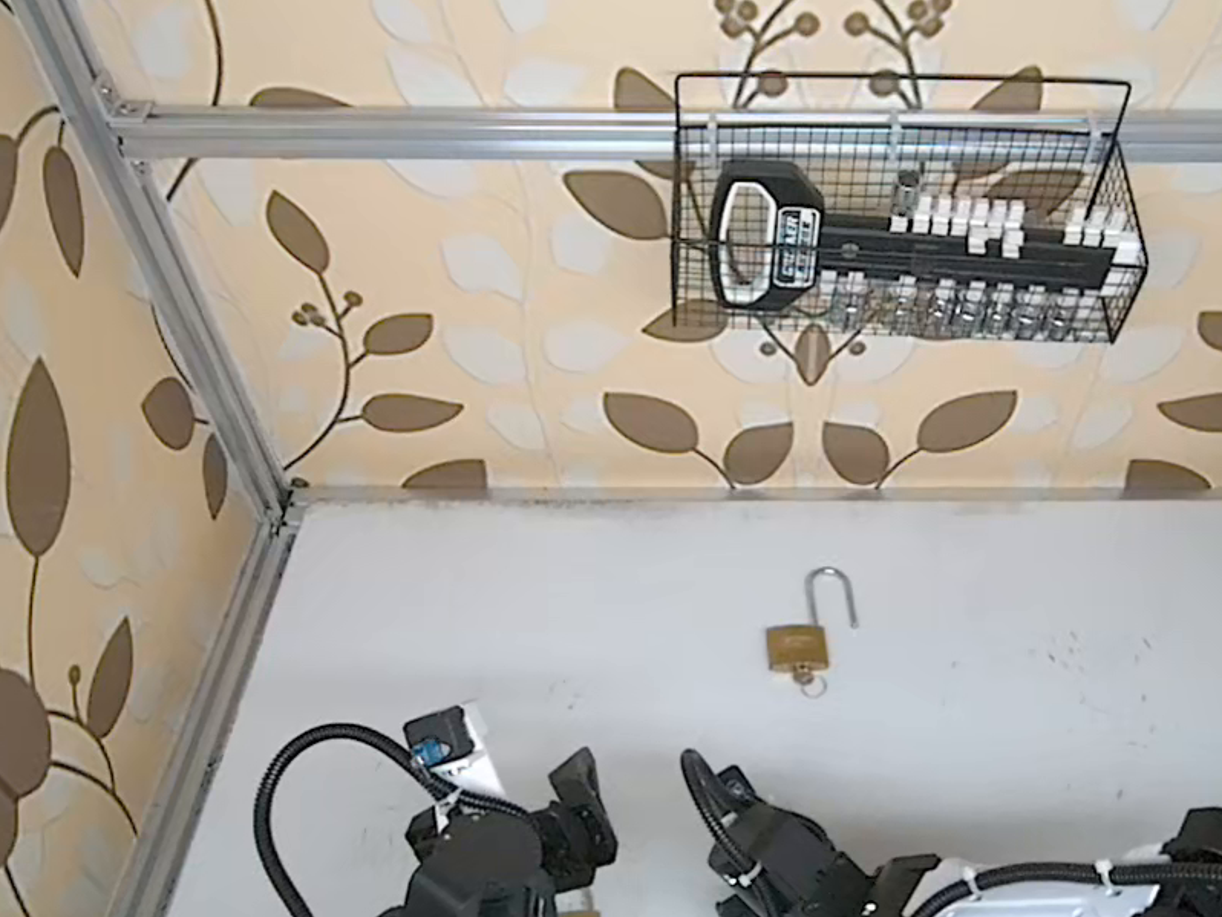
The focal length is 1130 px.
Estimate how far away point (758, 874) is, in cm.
70.7
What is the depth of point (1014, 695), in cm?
105.9
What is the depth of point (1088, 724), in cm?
104.8
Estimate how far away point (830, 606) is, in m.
1.132
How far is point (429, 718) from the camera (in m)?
0.686
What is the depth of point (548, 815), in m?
0.694
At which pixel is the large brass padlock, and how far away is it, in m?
(790, 643), 1.084 m
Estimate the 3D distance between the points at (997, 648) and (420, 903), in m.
0.666
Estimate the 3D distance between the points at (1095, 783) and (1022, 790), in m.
0.069
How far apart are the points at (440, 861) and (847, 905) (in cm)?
27.7
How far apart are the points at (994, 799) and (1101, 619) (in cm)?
24.6
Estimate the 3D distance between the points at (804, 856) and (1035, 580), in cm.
53.1
